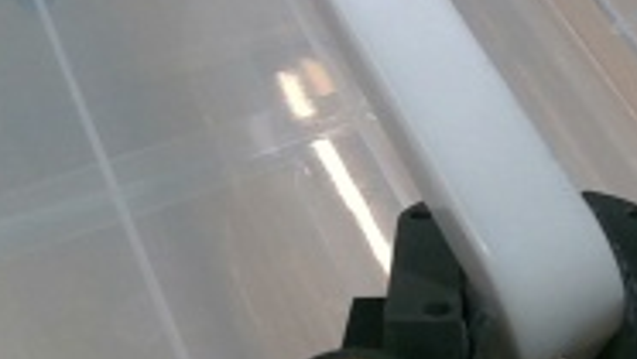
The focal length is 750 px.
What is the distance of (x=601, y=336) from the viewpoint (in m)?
0.081

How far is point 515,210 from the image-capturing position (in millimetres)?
85

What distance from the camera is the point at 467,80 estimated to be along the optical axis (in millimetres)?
95

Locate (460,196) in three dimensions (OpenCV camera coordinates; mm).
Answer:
(17, 2, 87)

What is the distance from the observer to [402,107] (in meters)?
0.094

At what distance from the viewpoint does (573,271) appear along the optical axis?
0.268 ft

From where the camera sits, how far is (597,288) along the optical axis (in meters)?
0.081

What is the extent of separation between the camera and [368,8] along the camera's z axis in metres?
0.104

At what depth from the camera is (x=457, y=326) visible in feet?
0.245

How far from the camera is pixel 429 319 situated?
2.96 inches
